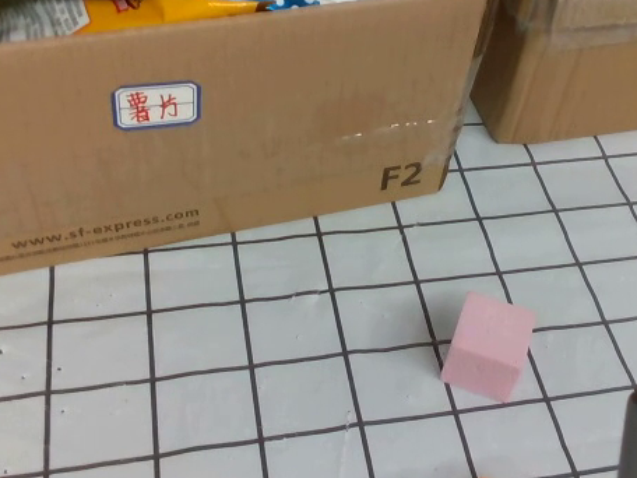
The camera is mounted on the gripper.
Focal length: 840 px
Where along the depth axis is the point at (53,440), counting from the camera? 38.9 cm
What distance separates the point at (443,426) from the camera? 40.2 cm
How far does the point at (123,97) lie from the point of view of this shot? 37.0 cm
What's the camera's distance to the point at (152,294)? 44.3 cm
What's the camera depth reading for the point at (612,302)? 45.4 cm
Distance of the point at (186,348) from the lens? 42.3 cm
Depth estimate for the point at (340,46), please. 38.3 cm
